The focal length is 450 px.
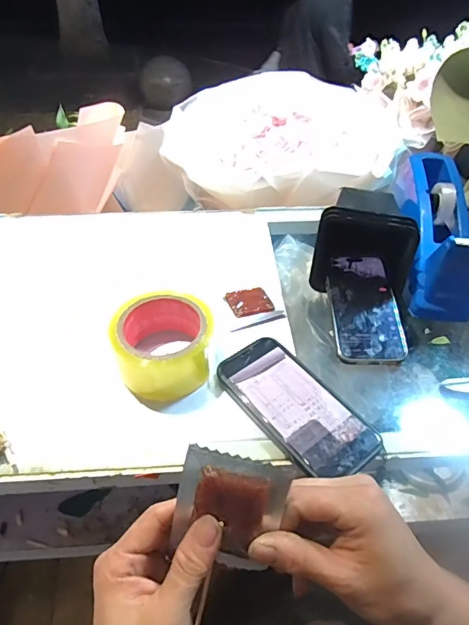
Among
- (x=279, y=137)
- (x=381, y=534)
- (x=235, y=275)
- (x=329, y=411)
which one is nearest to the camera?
(x=381, y=534)

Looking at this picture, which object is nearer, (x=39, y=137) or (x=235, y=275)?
(x=235, y=275)

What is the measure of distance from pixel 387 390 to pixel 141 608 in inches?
15.89

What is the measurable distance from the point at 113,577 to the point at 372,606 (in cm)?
14.3

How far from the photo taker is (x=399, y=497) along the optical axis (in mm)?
540

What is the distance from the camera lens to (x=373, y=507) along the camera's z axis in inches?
9.65

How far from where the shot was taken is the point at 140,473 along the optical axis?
1.269ft

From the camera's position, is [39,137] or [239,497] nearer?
[239,497]

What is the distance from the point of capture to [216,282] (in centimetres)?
56.4

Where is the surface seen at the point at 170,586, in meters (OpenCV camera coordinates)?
(-0.034, 0.146, 0.240)

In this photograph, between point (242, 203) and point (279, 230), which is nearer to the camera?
point (279, 230)

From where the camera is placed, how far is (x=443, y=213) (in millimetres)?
533

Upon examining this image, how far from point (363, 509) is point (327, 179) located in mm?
660

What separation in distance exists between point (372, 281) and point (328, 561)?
0.34 meters

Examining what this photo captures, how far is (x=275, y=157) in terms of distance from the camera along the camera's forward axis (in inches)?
34.24

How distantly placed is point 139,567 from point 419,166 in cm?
54.4

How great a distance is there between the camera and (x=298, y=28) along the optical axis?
2017 millimetres

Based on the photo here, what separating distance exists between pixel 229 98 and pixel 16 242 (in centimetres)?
64.4

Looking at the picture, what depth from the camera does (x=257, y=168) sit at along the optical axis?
86.0 centimetres

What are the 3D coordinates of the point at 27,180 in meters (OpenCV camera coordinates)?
(-0.376, -0.240, 0.816)

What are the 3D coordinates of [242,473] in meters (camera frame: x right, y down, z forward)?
(0.005, 0.090, 0.251)

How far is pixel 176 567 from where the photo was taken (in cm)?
24.3

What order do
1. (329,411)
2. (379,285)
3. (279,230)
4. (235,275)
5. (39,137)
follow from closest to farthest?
(329,411)
(379,285)
(235,275)
(279,230)
(39,137)
